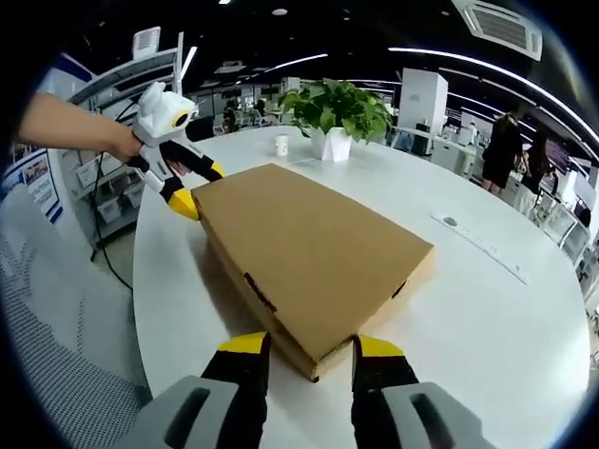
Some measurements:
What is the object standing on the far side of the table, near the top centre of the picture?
It is a leafy green plant in a white pot.
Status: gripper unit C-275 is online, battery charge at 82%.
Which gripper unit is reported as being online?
The gripper unit reported as online is C-275.
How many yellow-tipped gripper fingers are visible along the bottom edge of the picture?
Two fingers
Check whether the distance from the camera to the point at (x=258, y=292) is below 0.2 m.
Yes
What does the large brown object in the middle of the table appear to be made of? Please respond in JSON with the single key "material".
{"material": "cardboard"}
